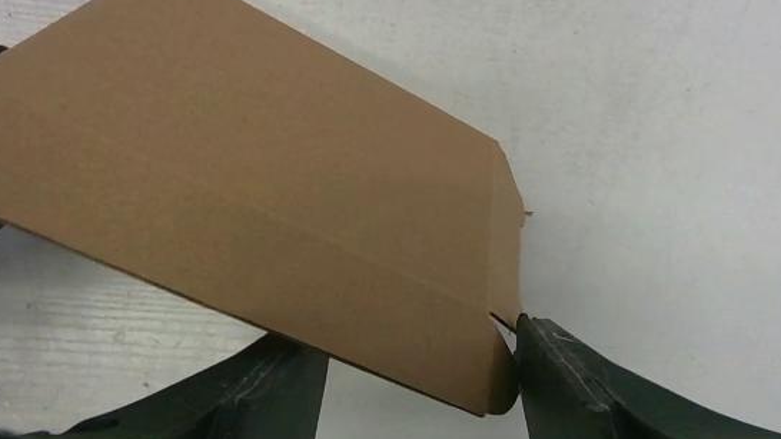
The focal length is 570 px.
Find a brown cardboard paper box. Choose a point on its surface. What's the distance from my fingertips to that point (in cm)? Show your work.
Where the fingertips would meet: at (410, 298), depth ≈ 14.9 cm
Brown cardboard paper box: at (172, 135), depth ≈ 13.3 cm
Forward = object depth - fingertip depth = 13.3 - 14.9 = -1.6 cm
Right of the fingertips ≈ -5.6 cm
Down from the fingertips ≈ -4.0 cm
Distance = sqrt(forward^2 + right^2 + down^2) = sqrt((-1.6)^2 + (-5.6)^2 + (-4.0)^2) = 7.1 cm
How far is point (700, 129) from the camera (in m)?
0.239
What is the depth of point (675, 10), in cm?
23.1
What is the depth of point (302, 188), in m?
0.145
